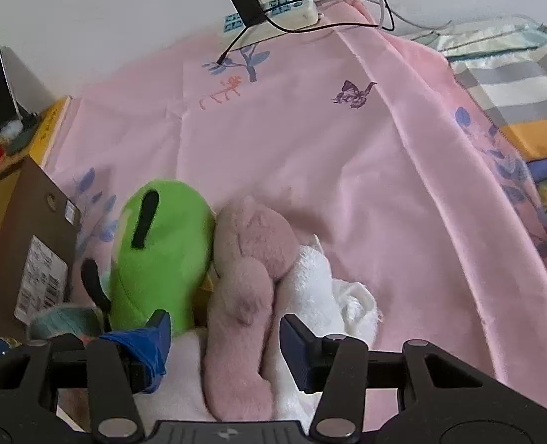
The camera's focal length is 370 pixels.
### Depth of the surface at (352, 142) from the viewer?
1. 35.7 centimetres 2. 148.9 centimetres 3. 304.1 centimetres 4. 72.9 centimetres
1

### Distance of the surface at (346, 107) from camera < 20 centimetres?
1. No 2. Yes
1

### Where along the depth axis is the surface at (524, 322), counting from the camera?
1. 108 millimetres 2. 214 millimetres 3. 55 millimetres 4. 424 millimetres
2

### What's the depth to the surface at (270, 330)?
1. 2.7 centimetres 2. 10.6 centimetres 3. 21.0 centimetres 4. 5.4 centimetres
3

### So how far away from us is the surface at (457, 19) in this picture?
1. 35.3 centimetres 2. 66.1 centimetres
2

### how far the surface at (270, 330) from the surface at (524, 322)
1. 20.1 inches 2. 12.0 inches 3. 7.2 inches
3

